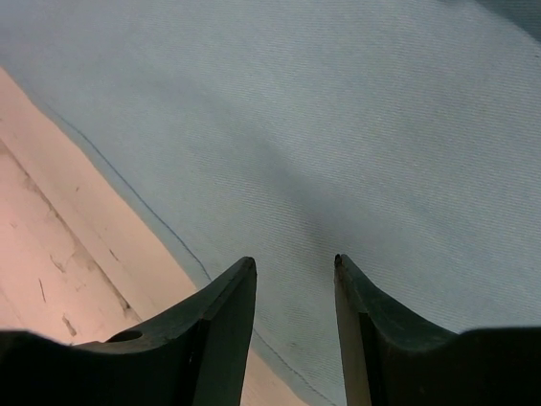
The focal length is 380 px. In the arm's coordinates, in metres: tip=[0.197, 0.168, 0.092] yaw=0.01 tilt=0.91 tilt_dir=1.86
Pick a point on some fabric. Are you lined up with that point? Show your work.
Fabric: at (416, 128)
Where the gripper would land if lowered straight down: (338, 248)
Offset right in the picture ≈ 0.043 m
Offset up in the picture ≈ 0.063 m
Picture right, in the arm's axes = (cos(yaw), sin(yaw)) = (cos(0.01), sin(0.01)) = (1.000, 0.010)
Picture up, in the arm's axes = (-sin(yaw), cos(yaw)) = (-0.010, 1.000)
Move = offset right · picture right + offset up · picture up = 0.043 · (1.000, 0.010) + 0.063 · (-0.010, 1.000) = (0.042, 0.063) m
Target = tip + move = (0.197, 0.168) + (0.042, 0.063) = (0.239, 0.231) m
Length of the move = √(0.042² + 0.063²) = 0.076 m
Lined up (within 0.02 m)? 0.076 ≥ 0.02, so no
